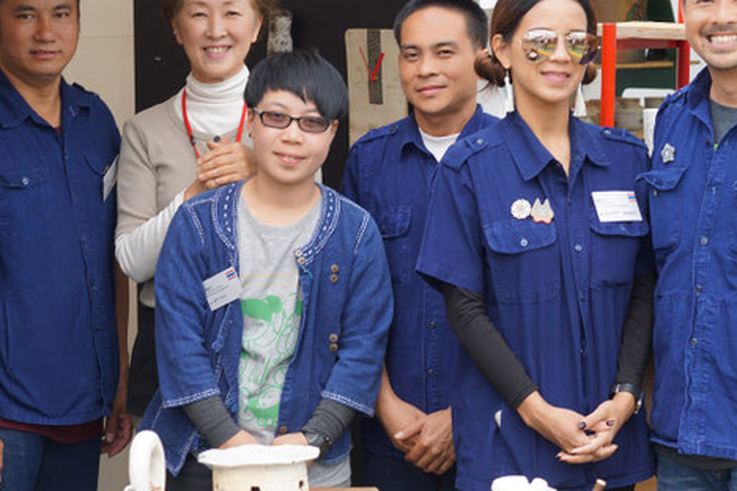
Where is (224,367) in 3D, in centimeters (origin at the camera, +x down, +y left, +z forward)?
(25, 29, 267)

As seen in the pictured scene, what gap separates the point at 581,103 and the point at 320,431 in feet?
4.76

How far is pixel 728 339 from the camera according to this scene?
247cm

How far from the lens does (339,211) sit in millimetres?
2782

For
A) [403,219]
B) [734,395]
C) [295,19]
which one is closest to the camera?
[734,395]

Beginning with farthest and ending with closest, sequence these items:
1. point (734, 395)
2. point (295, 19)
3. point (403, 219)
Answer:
1. point (295, 19)
2. point (403, 219)
3. point (734, 395)

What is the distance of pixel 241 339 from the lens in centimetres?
267

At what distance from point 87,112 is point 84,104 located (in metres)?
0.02

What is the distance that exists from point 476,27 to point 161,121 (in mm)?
779

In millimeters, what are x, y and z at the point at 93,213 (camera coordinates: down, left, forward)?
(-78, 666, 3174)

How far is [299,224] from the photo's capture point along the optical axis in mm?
2737

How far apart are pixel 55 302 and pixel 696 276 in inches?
58.6

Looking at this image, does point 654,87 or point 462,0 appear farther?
point 654,87

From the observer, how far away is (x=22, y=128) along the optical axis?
10.2ft

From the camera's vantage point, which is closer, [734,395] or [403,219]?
[734,395]

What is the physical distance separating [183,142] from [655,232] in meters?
1.15

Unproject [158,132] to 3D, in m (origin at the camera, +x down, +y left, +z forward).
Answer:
(-0.27, 0.50, 3.11)

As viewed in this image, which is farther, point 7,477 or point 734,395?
point 7,477

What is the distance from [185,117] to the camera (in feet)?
10.3

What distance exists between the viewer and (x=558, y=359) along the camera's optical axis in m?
2.60

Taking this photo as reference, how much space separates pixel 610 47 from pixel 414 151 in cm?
90

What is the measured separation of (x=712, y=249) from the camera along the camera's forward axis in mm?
2491

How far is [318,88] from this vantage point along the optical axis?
8.85ft
